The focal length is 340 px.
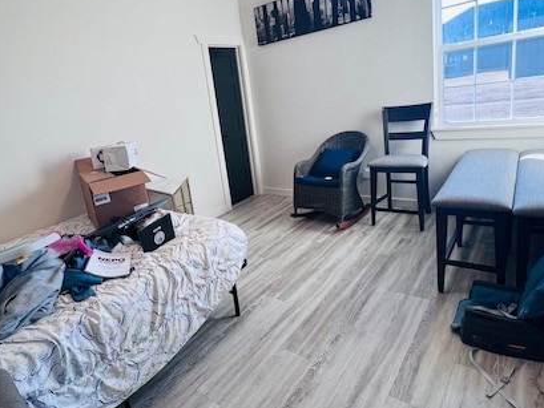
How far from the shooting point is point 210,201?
4.01 metres

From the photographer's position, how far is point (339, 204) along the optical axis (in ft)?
11.3

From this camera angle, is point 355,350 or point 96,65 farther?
point 96,65

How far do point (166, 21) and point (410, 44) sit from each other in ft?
8.00

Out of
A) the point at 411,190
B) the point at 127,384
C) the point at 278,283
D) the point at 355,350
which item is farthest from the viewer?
the point at 411,190

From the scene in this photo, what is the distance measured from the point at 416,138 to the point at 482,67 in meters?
0.80

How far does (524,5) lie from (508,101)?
77cm

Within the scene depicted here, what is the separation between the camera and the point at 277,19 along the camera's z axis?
3877 mm

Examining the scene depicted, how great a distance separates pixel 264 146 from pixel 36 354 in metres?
3.76

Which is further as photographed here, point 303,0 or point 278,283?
point 303,0

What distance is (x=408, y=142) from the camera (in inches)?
141

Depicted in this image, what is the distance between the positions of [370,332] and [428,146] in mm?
2149

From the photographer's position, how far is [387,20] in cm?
335

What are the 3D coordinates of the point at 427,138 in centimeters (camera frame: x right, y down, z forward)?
(145, -64, 339)

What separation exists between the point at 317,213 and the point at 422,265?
137 centimetres

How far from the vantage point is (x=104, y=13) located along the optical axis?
8.77ft

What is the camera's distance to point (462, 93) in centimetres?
335

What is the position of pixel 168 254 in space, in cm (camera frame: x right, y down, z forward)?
(-58, 27, 181)

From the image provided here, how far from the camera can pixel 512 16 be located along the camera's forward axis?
297cm

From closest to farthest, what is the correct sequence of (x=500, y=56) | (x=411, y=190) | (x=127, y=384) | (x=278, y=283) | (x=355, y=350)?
1. (x=127, y=384)
2. (x=355, y=350)
3. (x=278, y=283)
4. (x=500, y=56)
5. (x=411, y=190)

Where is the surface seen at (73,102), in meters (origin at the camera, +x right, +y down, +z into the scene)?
(-1.66, -0.84, 2.55)

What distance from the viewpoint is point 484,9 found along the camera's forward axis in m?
3.06
